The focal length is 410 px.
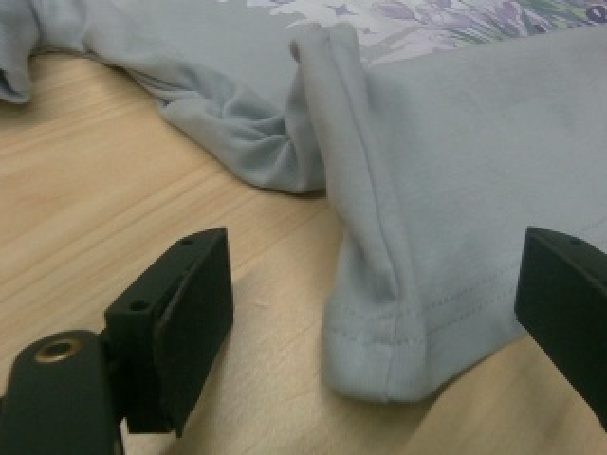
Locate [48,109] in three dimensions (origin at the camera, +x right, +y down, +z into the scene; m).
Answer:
(-0.089, -0.041, 0.150)

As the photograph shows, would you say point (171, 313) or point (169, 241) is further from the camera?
point (169, 241)

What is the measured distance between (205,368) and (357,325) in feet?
0.10

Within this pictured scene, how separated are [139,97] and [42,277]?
0.08m

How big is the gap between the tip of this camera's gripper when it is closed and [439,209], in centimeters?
2.4

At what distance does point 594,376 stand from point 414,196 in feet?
0.20

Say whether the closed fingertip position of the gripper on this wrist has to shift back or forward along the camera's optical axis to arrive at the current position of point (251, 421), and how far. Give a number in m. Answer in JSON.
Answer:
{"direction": "back", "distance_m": 0.021}

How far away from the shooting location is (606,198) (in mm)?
134

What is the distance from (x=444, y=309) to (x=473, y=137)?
73 millimetres

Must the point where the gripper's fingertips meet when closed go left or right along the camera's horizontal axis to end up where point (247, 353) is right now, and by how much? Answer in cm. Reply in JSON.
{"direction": "left", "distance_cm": 3.1}

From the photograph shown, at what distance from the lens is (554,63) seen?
0.558 ft

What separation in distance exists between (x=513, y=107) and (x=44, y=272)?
0.17 metres

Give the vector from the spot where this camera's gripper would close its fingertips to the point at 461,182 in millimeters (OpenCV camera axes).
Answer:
(31, -21, 13)

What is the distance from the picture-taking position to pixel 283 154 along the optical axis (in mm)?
129

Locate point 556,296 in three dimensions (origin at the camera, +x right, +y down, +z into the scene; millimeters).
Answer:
(49, 13, 76)

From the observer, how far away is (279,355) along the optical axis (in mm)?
101

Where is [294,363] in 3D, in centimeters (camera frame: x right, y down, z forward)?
(-0.2, 3.3, 10.0)

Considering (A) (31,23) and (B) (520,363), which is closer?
(B) (520,363)

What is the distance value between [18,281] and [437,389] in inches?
4.24

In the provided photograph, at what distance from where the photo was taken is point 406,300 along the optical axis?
86 millimetres

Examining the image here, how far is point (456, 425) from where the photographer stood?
92 mm

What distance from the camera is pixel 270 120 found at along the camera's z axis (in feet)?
0.43

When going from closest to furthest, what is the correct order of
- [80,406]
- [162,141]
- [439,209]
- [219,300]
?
[80,406] → [219,300] → [439,209] → [162,141]

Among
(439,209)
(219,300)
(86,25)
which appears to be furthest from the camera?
(86,25)

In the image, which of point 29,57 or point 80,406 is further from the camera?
point 29,57

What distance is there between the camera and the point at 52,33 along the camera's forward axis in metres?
0.17

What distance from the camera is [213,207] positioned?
0.13m
